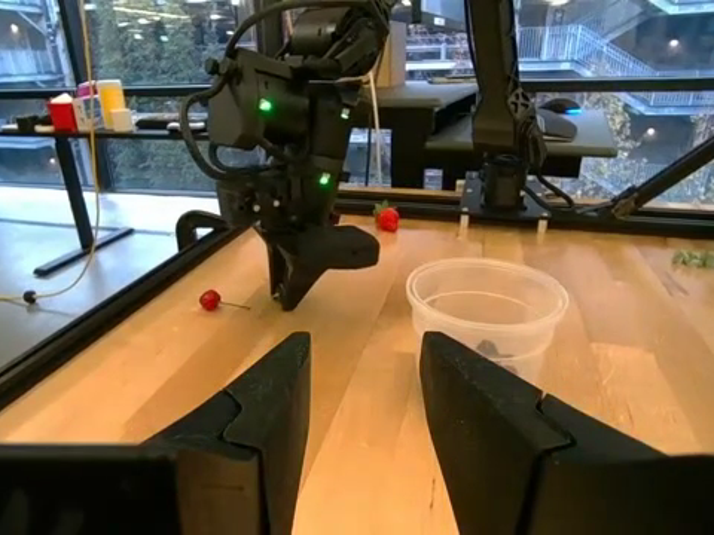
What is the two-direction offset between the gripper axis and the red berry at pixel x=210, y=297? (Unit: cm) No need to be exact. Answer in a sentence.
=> In gripper coordinates, pointing the fingers straight at the red berry at pixel x=210, y=297 calls for a shift of 13cm left and 13cm down.
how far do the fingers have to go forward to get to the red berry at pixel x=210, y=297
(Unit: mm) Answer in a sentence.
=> Ignoring sideways offset, the red berry at pixel x=210, y=297 is ahead of the fingertips along the approach axis by 352mm.
